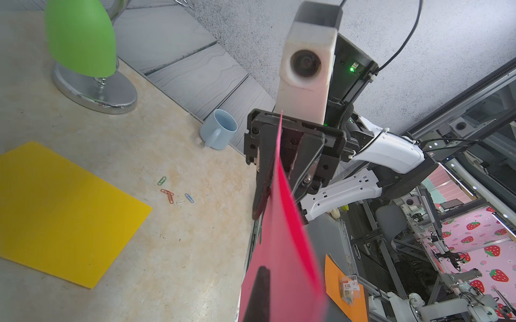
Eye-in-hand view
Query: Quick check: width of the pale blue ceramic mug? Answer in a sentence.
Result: A gripper closing on the pale blue ceramic mug needs an opening of about 9.7 centimeters.
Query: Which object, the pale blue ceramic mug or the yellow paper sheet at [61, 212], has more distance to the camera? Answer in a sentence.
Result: Looking at the pale blue ceramic mug and the yellow paper sheet, the one further back is the pale blue ceramic mug.
